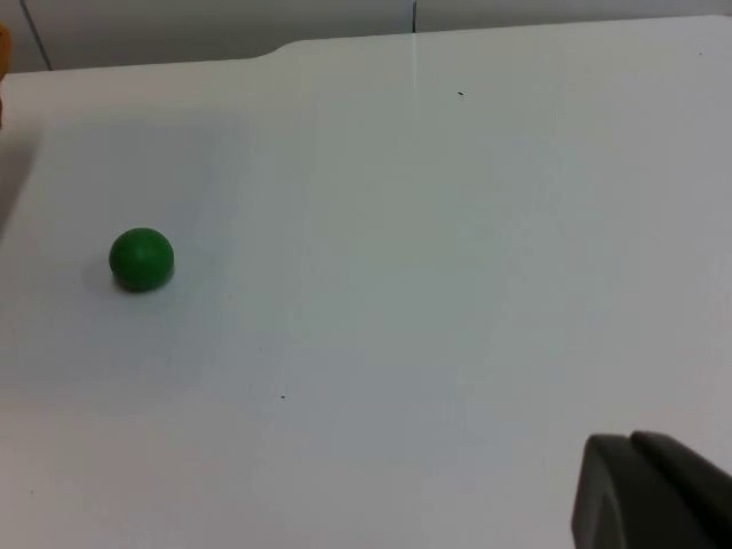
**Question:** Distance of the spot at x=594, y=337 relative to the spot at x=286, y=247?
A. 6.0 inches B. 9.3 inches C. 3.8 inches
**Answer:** B

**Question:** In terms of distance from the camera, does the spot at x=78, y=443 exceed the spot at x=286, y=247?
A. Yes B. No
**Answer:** B

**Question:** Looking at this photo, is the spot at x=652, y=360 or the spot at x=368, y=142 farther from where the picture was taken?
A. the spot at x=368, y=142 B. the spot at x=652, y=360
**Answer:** A

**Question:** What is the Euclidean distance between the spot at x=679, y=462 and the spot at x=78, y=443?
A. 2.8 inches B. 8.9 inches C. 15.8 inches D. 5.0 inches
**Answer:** C

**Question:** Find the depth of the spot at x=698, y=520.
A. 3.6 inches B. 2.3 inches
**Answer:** A

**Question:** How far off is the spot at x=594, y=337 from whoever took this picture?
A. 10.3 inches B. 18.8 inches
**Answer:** B

